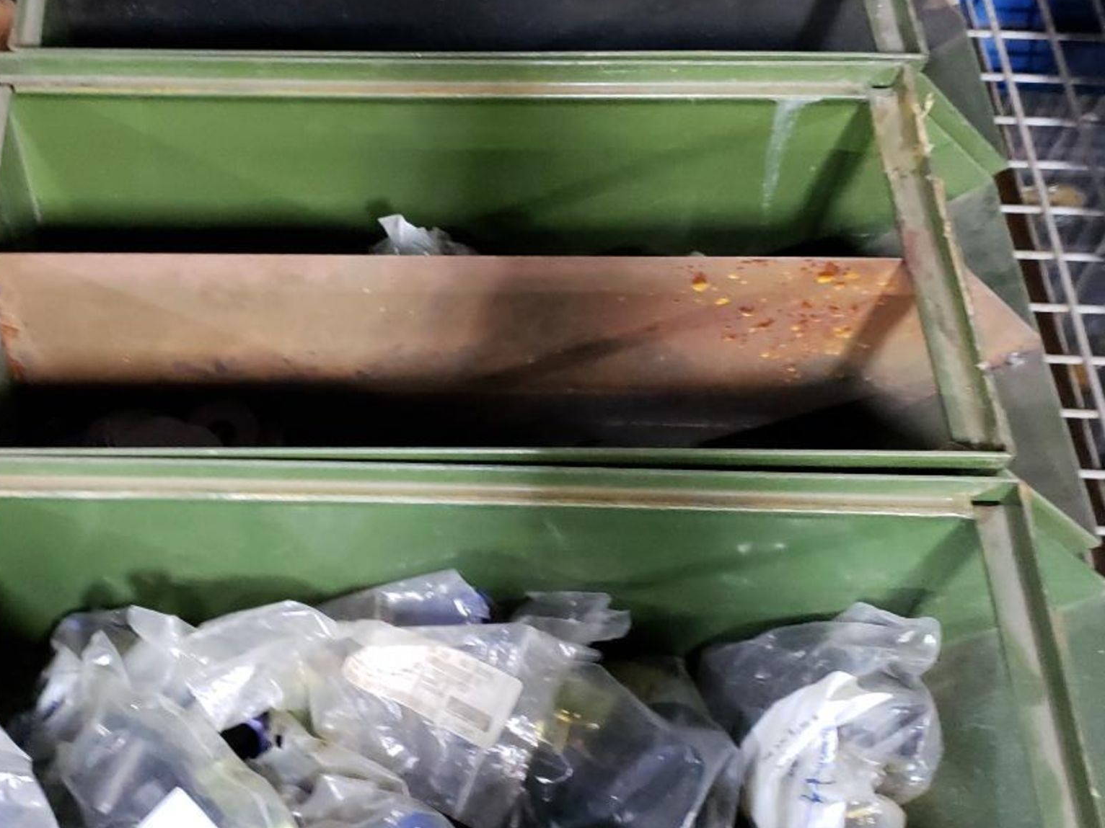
- What's the camera's distance to the hardware in plastic bag at pixel (186, 665) (centimeters)?
= 47.2
